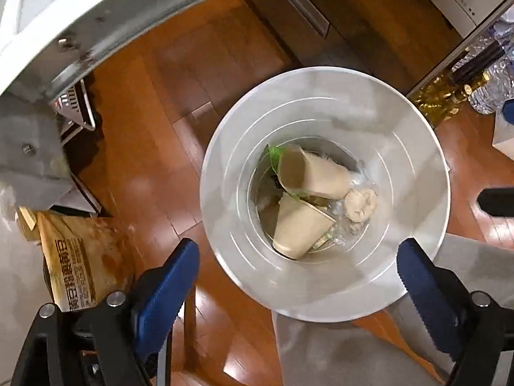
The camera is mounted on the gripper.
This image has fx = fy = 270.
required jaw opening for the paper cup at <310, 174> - 6 centimeters
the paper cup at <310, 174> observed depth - 38 centimeters
